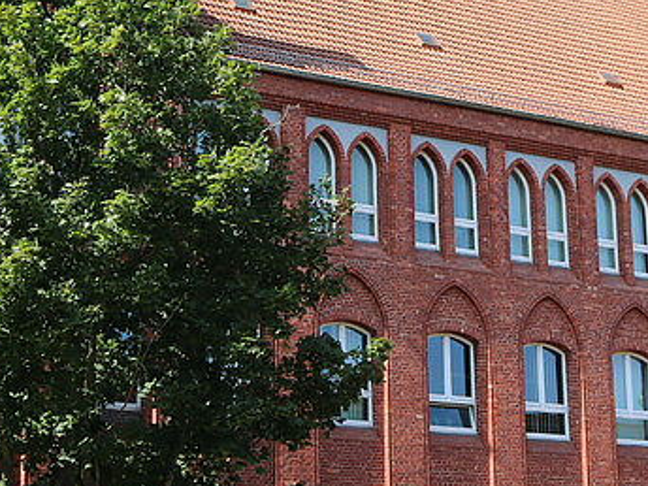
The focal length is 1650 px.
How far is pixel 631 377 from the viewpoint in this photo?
2876 cm

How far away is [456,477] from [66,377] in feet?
33.3

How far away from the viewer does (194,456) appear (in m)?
18.8

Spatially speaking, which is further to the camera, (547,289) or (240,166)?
(547,289)

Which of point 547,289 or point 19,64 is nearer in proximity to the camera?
point 19,64

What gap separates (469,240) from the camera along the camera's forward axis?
1089 inches

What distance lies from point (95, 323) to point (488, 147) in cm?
1236

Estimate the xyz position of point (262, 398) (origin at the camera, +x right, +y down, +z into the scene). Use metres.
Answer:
(-0.67, 1.69, 18.22)

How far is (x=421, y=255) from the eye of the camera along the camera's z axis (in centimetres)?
2679

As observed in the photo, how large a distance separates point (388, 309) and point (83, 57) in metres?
9.89

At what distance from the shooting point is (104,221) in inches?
665

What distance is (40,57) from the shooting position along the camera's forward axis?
690 inches

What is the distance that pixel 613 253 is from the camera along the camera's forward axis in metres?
29.2

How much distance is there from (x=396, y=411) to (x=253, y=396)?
7.97 metres

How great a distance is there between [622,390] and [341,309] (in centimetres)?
577

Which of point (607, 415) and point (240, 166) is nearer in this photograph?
point (240, 166)

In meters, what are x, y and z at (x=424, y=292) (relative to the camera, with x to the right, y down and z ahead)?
(1.61, 0.79, 26.58)

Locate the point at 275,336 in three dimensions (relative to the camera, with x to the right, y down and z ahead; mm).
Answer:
(-531, 1022, 18384)

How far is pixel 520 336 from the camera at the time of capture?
27.4m

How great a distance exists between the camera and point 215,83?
1858cm

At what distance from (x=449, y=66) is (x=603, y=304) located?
16.0 ft
